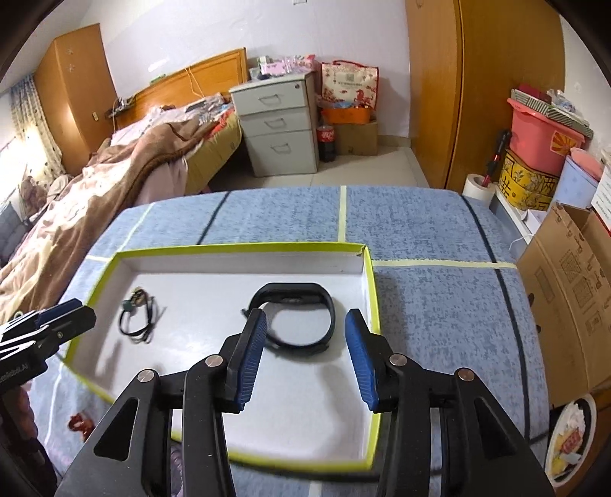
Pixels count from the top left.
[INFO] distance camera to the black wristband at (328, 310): 17.2 centimetres
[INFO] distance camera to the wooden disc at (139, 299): 19.8 centimetres
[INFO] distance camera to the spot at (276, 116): 104.4 centimetres
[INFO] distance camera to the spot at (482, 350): 12.6 centimetres
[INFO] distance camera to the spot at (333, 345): 15.4 centimetres
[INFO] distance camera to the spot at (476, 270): 17.1 centimetres
